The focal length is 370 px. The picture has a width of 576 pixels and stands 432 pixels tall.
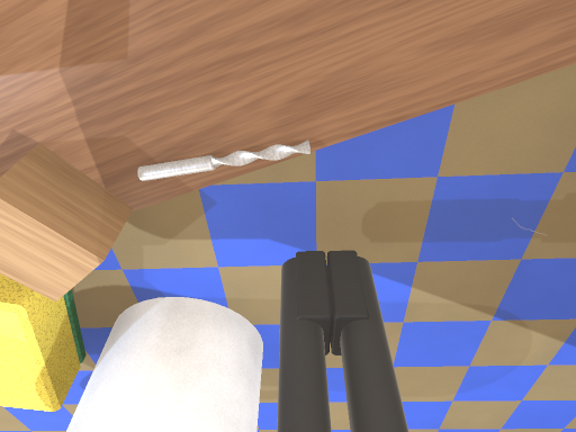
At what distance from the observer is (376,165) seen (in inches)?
5.17

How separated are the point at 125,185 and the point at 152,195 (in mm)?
10

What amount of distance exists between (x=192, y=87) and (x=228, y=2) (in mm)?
26

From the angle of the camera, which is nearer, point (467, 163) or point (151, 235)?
point (467, 163)

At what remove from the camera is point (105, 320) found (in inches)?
7.56

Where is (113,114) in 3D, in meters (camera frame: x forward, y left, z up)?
(0.119, 0.056, 0.033)

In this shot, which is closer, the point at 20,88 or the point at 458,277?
the point at 20,88

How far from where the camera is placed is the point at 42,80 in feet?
0.37

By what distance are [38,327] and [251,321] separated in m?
0.09

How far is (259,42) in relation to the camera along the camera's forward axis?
0.10 metres

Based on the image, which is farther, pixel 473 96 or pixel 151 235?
pixel 151 235

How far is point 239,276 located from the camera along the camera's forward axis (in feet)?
0.56

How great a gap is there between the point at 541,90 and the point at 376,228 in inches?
2.79

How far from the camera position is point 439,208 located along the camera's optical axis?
0.468ft

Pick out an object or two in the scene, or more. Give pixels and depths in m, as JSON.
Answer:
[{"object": "block", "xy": [54, 223], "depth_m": 0.115}]

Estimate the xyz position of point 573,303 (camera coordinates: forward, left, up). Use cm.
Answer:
(17.7, -13.7, -4.2)

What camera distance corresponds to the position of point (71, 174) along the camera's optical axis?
12.9cm

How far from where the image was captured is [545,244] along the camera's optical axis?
0.15 metres
